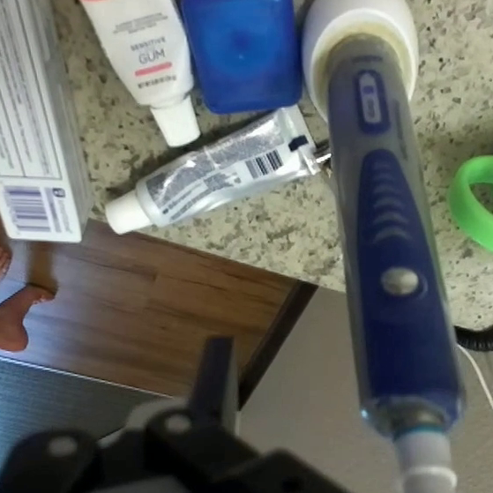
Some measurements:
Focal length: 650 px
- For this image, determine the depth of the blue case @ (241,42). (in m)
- 0.246 m.
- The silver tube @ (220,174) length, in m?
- 0.101 m.
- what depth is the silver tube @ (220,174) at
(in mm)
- 298 mm.
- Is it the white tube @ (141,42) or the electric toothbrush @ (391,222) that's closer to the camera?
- The electric toothbrush.
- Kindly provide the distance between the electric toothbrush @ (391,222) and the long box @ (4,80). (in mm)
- 164 mm.
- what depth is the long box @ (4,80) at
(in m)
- 0.244 m.
